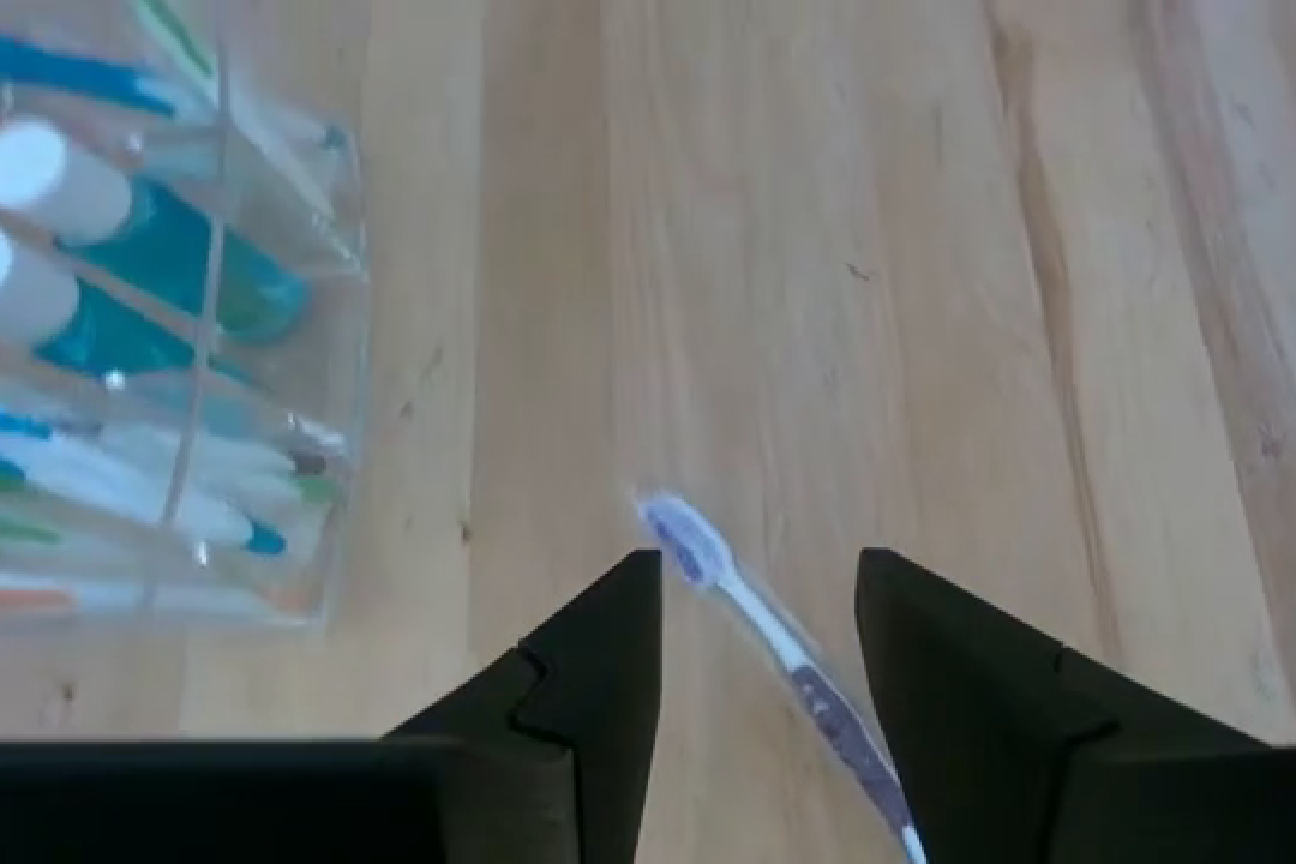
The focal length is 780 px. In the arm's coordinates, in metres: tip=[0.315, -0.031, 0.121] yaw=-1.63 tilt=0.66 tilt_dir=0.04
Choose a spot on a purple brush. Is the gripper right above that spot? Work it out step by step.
Purple brush: pixel (754, 630)
Where the gripper would land: (750, 636)
Error right in the image ≈ 0.002 m
Error up in the image ≈ 0.001 m
Image right, in the arm's axes = (cos(yaw), sin(yaw)) = (cos(-1.63), sin(-1.63)) = (-0.059, -0.998)
Image up, in the arm's axes = (-sin(yaw), cos(yaw)) = (0.998, -0.059)
Move = error right · image right + error up · image up = 0.002 · (-0.059, -0.998) + 0.001 · (0.998, -0.059) = (0.001, -0.002) m
New position = tip + move = (0.315, -0.031) + (0.001, -0.002) = (0.316, -0.033) m
Distance to move = √(0.001² + (-0.002)²) = 0.002 m
Lined up (within 0.02 m)? 0.002 < 0.02, so yes
